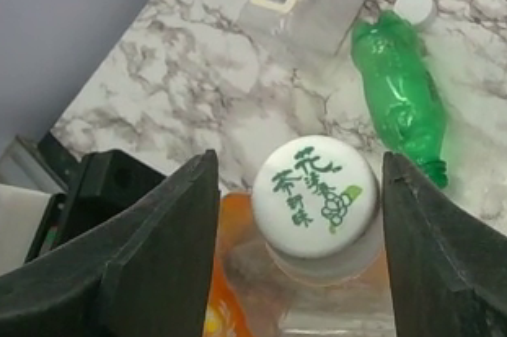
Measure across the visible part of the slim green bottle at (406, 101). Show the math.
True size ≈ 5.9 cm
Endpoints: (370, 115), (437, 91)
Size in pixels = √((437 − 370)² + (115 − 91)²) = 71 px
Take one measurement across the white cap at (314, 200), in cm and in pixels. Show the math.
True size ≈ 3.4 cm
Endpoints: (309, 137), (322, 283)
Size in pixels = √((322 − 309)² + (283 − 137)²) = 147 px
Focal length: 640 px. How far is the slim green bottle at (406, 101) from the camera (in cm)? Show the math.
Depth = focal length × true size / size in pixels = 640 × 5.9 / 71 = 53.2 cm
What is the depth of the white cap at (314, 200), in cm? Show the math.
Depth = focal length × true size / size in pixels = 640 × 3.4 / 147 = 14.8 cm
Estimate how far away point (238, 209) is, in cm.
20.1
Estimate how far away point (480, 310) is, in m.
0.062
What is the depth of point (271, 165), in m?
0.150
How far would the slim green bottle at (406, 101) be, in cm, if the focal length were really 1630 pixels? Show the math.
Depth = focal length × true size / size in pixels = 1630 × 5.9 / 71 = 135.5 cm
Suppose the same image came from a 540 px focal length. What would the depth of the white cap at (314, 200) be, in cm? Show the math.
Depth = focal length × true size / size in pixels = 540 × 3.4 / 147 = 12.5 cm
